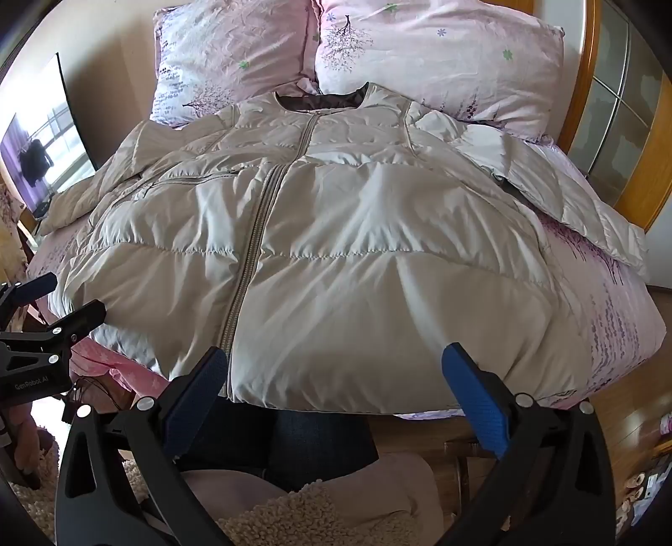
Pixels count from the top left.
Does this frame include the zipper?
Yep.
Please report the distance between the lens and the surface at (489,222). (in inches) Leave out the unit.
7.2
